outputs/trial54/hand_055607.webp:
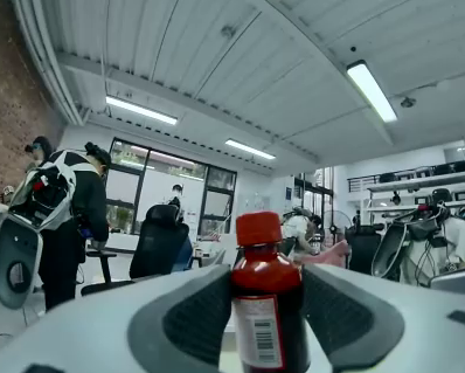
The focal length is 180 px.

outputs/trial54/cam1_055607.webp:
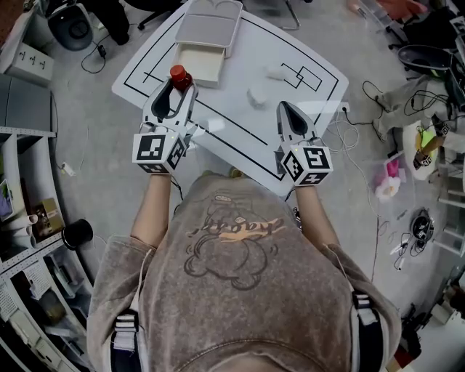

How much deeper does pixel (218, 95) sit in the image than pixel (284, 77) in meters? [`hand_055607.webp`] 0.59
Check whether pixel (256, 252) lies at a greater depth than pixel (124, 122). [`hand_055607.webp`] nope
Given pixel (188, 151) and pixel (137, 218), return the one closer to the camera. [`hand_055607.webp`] pixel (137, 218)
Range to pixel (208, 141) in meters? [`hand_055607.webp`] 4.31
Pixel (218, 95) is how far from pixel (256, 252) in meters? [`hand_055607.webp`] 2.86
